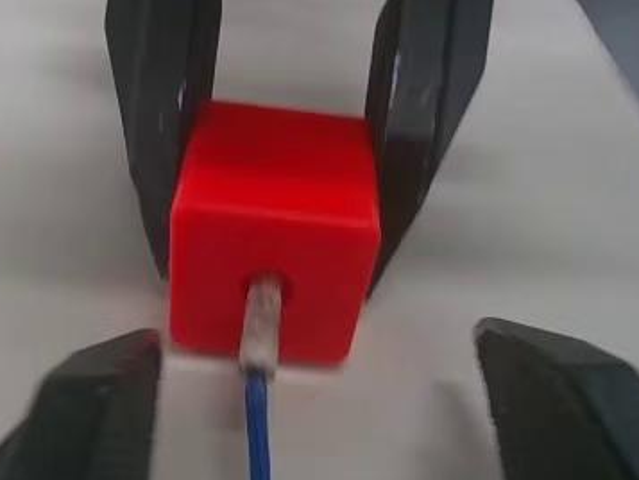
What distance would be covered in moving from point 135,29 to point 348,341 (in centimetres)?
5.6

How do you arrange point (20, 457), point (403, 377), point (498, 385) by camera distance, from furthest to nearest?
point (403, 377) → point (498, 385) → point (20, 457)

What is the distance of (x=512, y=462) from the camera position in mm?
84

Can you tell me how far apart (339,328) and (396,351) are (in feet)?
0.047

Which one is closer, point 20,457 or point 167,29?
point 20,457

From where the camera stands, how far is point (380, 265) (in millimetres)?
114

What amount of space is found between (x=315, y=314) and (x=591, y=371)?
43 mm

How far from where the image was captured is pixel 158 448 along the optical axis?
0.321 ft

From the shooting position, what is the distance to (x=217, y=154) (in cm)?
10.4

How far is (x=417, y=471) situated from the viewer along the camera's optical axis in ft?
0.333

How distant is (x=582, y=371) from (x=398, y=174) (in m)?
0.042

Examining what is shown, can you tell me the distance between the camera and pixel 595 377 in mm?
73

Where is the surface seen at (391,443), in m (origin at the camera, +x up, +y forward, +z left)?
(-0.030, 0.104, -0.010)

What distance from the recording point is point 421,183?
0.106 meters

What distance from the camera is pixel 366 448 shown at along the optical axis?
10.3 centimetres

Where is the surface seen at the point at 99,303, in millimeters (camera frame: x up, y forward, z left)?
(-10, 112, 36)

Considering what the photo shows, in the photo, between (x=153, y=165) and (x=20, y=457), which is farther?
(x=153, y=165)

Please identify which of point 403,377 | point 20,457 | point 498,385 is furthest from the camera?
point 403,377

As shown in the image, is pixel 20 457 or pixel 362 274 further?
pixel 362 274

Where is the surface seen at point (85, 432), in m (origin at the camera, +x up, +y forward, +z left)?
(-0.017, 0.061, 0.021)

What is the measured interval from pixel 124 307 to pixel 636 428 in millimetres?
77

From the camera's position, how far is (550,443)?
76mm

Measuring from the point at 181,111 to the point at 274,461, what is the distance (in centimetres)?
5.3
